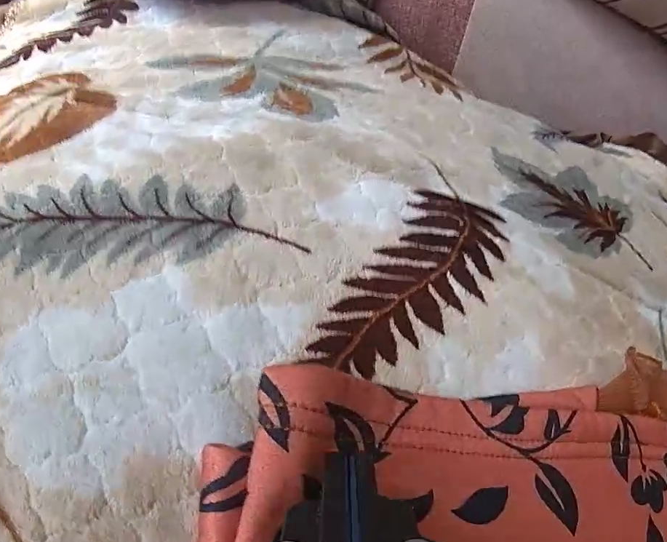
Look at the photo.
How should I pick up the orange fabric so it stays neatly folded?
Support it from underneath, keeping the folds together.
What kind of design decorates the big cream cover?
It has large leaves in brown, grey and rusty orange.
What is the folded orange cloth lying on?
The cream quilted blanket.
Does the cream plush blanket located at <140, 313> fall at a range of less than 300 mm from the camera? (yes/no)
yes
